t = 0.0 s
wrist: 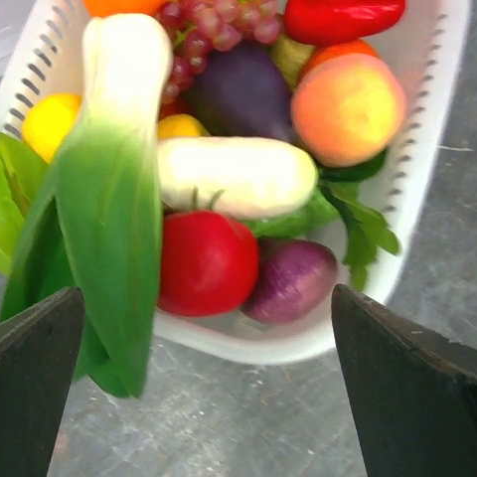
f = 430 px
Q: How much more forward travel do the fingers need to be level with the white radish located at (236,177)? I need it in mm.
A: 129 mm
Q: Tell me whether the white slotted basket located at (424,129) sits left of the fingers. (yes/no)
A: No
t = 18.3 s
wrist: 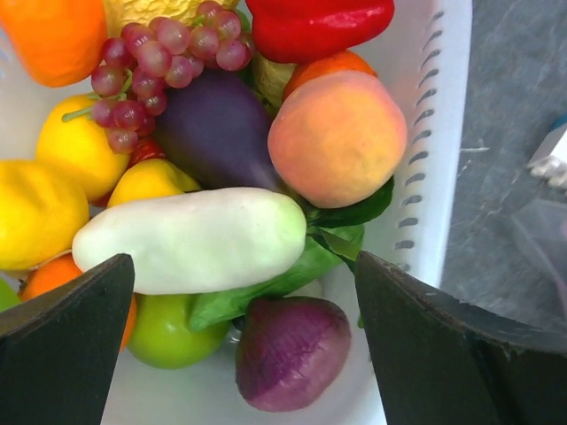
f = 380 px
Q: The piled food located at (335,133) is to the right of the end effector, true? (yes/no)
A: Yes
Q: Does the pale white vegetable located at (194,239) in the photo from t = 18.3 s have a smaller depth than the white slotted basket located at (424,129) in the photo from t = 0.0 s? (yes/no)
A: Yes
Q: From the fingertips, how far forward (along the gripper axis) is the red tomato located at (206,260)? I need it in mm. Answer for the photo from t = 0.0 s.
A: 73 mm
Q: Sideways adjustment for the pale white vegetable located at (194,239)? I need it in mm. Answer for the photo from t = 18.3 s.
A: 26 mm left
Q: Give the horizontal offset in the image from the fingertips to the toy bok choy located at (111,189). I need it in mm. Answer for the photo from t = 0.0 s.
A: 47 mm left
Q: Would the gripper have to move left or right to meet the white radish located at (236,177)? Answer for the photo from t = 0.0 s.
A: Right
